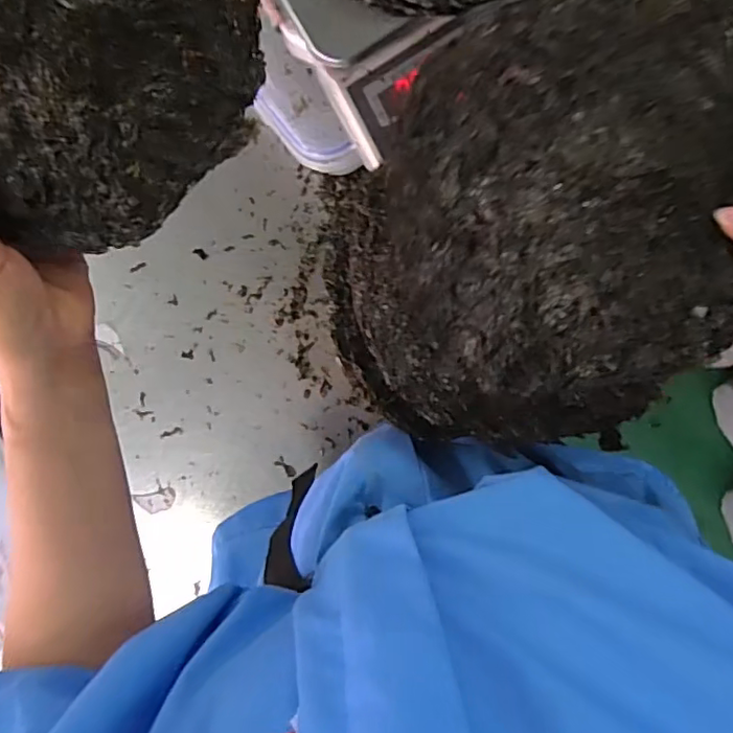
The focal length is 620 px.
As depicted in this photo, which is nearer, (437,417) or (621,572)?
(621,572)

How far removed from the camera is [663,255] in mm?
301

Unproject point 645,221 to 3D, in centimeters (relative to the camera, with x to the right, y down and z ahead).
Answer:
(13.0, -7.0, 29.8)

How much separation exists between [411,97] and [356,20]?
16.0 cm

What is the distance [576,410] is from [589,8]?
0.696ft

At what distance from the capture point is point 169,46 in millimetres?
284

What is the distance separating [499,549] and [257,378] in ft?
1.72

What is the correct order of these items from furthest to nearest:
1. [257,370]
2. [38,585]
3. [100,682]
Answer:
[257,370]
[38,585]
[100,682]

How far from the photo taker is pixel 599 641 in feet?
0.78

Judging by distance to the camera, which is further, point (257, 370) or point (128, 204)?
point (257, 370)

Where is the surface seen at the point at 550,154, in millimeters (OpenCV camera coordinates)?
(91, -107, 312)

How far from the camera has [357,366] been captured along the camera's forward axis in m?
0.43

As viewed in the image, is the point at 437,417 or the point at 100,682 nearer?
the point at 100,682

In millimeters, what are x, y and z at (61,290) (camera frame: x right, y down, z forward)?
(-162, -41, 313)

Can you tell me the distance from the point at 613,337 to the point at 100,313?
0.63m

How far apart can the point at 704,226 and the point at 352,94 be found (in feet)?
0.95

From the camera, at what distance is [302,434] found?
2.497ft

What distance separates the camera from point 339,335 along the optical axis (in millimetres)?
431

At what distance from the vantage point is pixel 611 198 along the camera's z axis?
0.30m

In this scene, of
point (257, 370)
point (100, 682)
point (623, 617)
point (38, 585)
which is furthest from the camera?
point (257, 370)

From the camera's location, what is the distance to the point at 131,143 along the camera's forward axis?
0.28 metres

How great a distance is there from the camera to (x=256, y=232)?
744 millimetres

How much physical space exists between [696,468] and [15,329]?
4.771 ft
